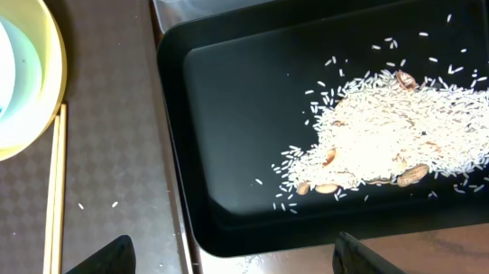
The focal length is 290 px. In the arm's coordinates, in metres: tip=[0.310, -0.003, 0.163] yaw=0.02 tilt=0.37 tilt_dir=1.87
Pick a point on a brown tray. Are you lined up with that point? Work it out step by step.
Brown tray: pixel (115, 227)
Where the gripper would land: (249, 176)
Offset right in the image: about -0.131 m
Offset up in the image: about -0.053 m
Image right, in the arm's axes = (cos(yaw), sin(yaw)) = (cos(0.02), sin(0.02)) = (1.000, 0.020)
Image up, in the arm's axes = (-sin(yaw), cos(yaw)) = (-0.020, 1.000)
Move = offset right * image right + offset up * image up = -0.131 * (1.000, 0.020) + (-0.053) * (-0.020, 1.000) = (-0.130, -0.056) m
Goal = tip + move = (0.310, -0.003) + (-0.130, -0.056) = (0.180, -0.059) m
Length of the move = sqrt((-0.130)^2 + (-0.056)^2) = 0.142 m
Lined up (within 0.02 m)? 0.142 >= 0.02, so no
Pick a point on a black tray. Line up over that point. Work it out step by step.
Black tray: pixel (223, 127)
Where the gripper would land: (249, 176)
Offset right in the image: about -0.024 m
Offset up in the image: about 0.044 m
Image right, in the arm's axes = (cos(yaw), sin(yaw)) = (cos(0.02), sin(0.02)) = (1.000, 0.020)
Image up, in the arm's axes = (-sin(yaw), cos(yaw)) = (-0.020, 1.000)
Move = offset right * image right + offset up * image up = -0.024 * (1.000, 0.020) + 0.044 * (-0.020, 1.000) = (-0.025, 0.044) m
Goal = tip + move = (0.310, -0.003) + (-0.025, 0.044) = (0.285, 0.041) m
Length of the move = sqrt((-0.025)^2 + 0.044^2) = 0.051 m
Lined up before moving (within 0.02 m)? 0.051 >= 0.02, so no
